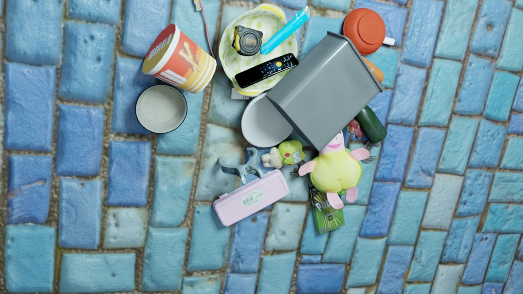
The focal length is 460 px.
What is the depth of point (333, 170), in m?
1.163
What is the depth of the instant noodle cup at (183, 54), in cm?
101.6
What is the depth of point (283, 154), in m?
1.162
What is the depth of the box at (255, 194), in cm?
120.0
